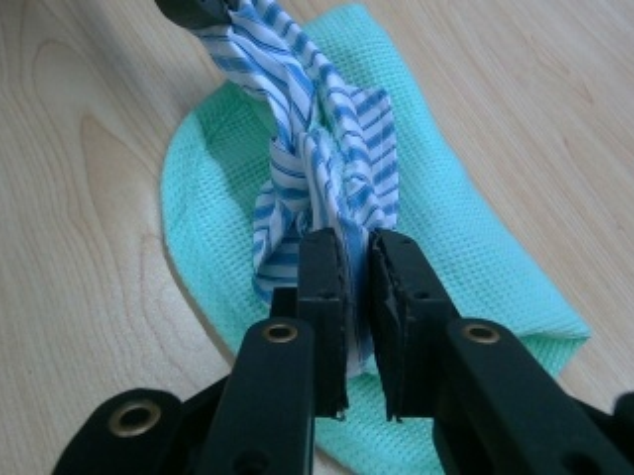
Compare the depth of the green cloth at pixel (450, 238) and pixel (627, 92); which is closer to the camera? I'd say the green cloth at pixel (450, 238).
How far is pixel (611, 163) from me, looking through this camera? 24.5 cm from the camera.
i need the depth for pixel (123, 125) Approximately 16.7 cm.
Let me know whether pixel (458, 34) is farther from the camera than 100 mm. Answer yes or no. Yes
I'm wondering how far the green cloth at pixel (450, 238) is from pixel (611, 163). That's roughly 15.3 cm.
